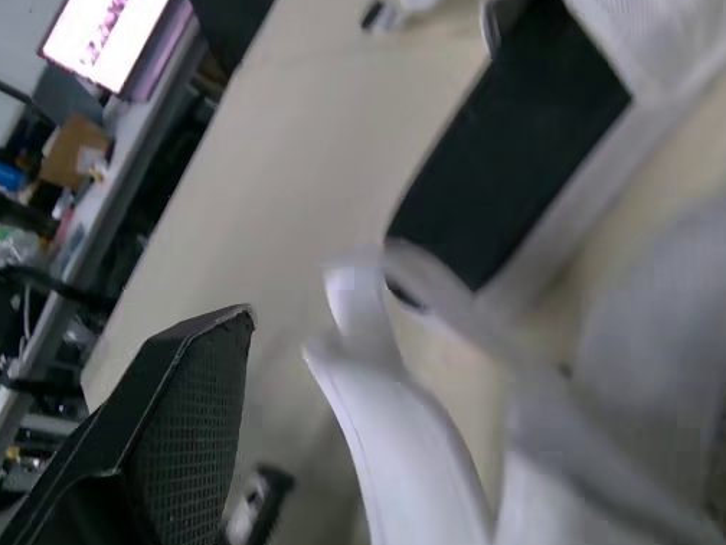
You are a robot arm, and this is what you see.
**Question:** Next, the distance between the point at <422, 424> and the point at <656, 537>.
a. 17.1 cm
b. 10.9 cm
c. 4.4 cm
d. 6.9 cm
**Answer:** c

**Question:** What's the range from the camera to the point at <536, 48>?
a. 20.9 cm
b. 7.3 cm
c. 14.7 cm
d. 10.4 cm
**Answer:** a

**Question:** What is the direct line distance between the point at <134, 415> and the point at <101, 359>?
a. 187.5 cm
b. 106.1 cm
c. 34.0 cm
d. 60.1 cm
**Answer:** d

